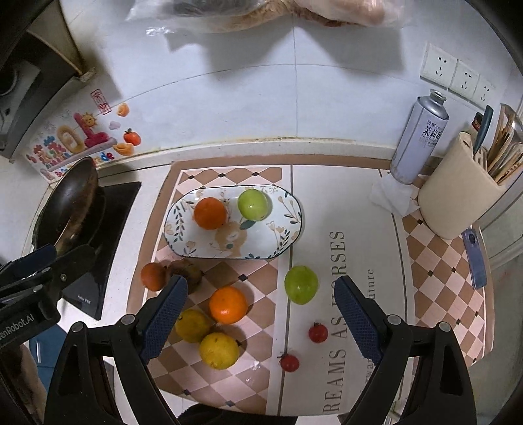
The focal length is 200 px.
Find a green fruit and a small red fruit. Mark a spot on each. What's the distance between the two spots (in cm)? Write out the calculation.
Green fruit: at (300, 279), depth ≈ 29.4 cm
Small red fruit: at (318, 334), depth ≈ 26.9 cm
Difference in the image plane ≈ 9.1 cm
Depth difference = 29.4 − 26.9 = 2.5 cm
Straight-line distance = √(difference in the image plane² + depth difference²) = √(9.1² + 2.5²) = 9.4 cm
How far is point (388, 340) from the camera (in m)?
0.059
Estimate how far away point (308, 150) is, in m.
0.465
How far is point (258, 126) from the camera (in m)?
0.428
